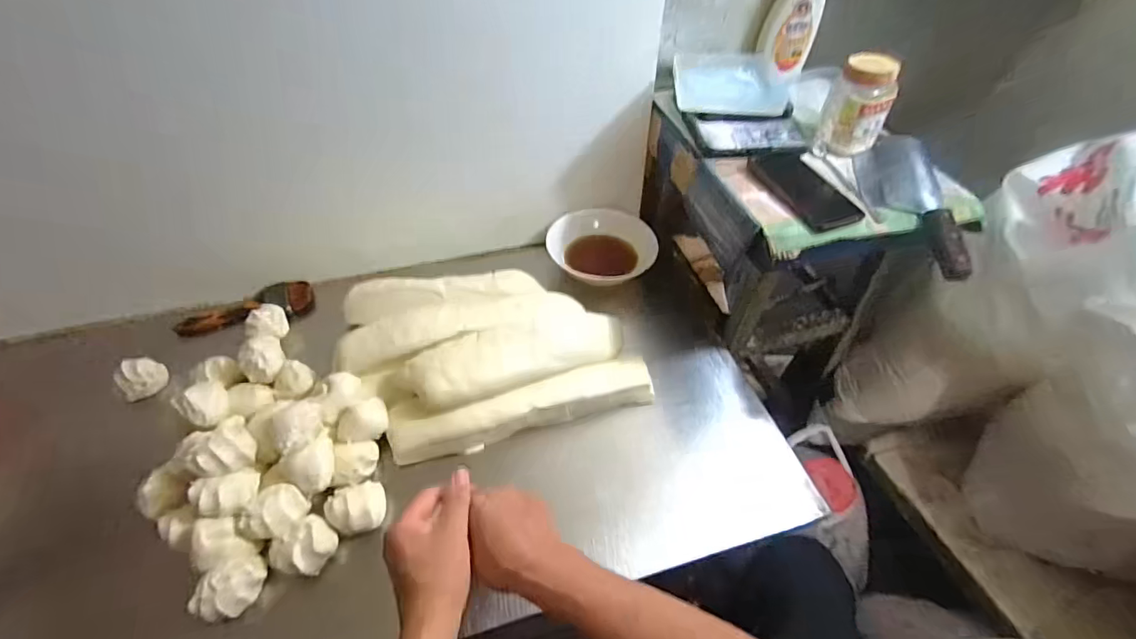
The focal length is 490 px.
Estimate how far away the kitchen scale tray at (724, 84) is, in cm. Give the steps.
Edge pixels: (673, 81), (789, 85)
Actual size ≈ 18.2 cm
Size in pixels = √((789 - 673)² + (85 - 81)²) = 116 px
Depth = focal length · actual size / size in pixels = 490 · 18.2 / 116 = 76.9 cm
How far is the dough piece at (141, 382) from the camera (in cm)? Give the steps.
Edge pixels: (113, 378), (170, 378)
Actual size ≈ 8.1 cm
Size in pixels = 170 - 113 = 57 px
Depth = focal length · actual size / size in pixels = 490 · 8.1 / 57 = 69.6 cm
